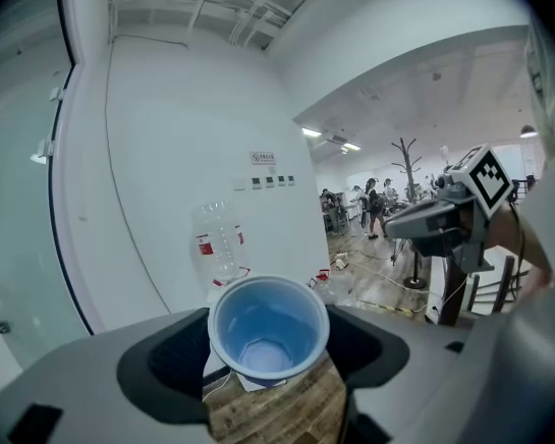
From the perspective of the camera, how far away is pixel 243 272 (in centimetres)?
82.2

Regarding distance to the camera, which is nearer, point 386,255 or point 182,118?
point 182,118

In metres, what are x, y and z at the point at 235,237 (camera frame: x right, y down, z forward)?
(-0.211, 0.079, 0.756)

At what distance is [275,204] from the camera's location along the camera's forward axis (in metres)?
1.32

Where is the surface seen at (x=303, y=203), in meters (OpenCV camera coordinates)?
(0.268, -0.191, 1.551)

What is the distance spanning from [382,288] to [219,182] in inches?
87.46

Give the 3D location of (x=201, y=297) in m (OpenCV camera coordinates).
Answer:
(-0.497, 0.498, 0.862)

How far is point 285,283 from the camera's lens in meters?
0.12

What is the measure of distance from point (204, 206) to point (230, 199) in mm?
379

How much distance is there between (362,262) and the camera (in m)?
2.66

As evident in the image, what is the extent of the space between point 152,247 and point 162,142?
675 millimetres

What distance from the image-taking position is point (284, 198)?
54.78 inches

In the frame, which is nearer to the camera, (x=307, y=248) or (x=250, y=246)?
(x=250, y=246)

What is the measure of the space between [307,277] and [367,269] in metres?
1.47

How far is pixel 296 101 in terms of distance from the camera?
4.974ft

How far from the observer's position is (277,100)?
1.46m

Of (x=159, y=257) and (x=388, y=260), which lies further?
(x=388, y=260)

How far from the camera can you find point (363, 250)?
323.2 cm

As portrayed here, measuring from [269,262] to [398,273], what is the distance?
205.6cm

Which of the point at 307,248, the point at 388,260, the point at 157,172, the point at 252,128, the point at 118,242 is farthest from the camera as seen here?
the point at 388,260

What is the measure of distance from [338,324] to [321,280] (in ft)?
4.97

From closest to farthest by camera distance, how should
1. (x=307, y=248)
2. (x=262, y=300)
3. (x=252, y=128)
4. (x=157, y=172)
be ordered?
(x=262, y=300)
(x=157, y=172)
(x=252, y=128)
(x=307, y=248)

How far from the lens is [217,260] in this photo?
2.311ft
